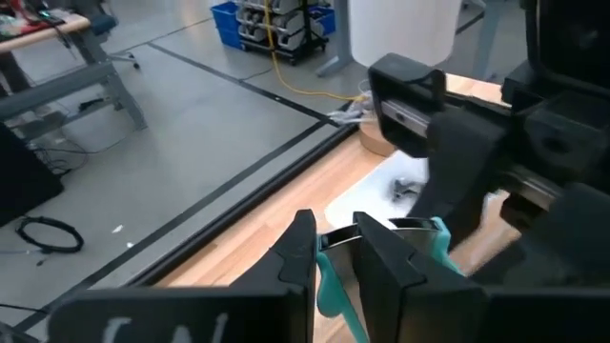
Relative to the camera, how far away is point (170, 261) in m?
0.453

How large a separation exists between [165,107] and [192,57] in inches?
48.12

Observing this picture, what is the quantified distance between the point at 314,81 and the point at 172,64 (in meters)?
1.938

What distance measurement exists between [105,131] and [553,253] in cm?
327.6

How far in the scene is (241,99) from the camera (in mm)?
2904

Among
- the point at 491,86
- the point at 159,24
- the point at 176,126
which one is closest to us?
the point at 491,86

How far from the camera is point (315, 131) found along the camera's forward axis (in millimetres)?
2338

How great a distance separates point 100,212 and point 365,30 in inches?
81.41

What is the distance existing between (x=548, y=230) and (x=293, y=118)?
246.4 centimetres

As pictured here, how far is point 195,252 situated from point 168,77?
11.751 ft

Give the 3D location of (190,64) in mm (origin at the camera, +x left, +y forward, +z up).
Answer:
(1432, 3747, 1347)

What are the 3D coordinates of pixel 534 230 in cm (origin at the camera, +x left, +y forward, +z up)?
(-7.5, 10.1, -1.8)

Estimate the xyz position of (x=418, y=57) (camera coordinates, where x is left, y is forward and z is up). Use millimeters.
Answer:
(-173, 479, 182)

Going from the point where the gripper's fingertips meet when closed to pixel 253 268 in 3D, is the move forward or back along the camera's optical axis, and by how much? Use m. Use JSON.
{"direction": "back", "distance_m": 0.044}

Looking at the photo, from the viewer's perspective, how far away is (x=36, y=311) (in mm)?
1428

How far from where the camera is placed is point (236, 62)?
11.937 feet

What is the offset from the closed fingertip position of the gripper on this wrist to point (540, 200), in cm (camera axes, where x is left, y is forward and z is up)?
(-8.4, 1.4, 0.9)

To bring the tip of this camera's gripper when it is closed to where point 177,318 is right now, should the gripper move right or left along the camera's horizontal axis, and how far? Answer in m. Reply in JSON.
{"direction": "left", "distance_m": 0.025}

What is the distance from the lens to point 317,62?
11.064 feet

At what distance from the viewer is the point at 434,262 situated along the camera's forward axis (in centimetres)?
6.9

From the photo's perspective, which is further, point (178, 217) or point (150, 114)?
point (150, 114)

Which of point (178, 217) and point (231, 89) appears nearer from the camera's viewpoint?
point (178, 217)

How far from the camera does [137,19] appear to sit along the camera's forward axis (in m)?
4.874

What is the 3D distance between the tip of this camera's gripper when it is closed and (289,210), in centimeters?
41.0

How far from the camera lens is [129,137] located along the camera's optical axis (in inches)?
103.64

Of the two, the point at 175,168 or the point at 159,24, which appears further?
the point at 159,24

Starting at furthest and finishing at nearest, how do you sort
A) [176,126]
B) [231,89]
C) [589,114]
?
[231,89], [176,126], [589,114]
